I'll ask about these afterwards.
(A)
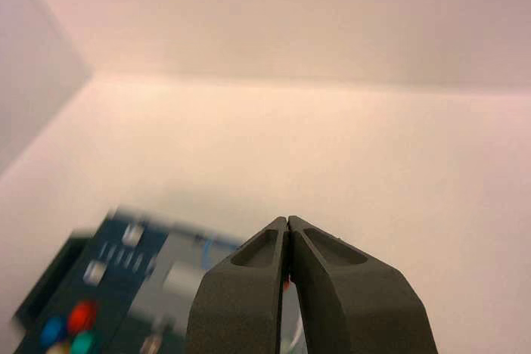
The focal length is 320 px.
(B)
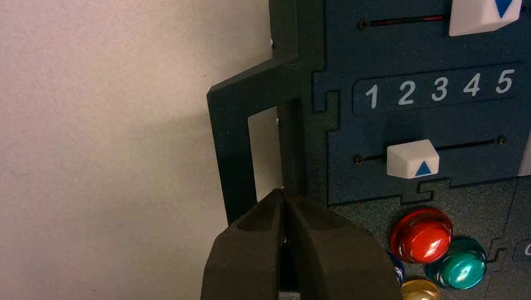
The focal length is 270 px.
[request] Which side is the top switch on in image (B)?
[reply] right
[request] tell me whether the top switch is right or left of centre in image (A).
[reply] left
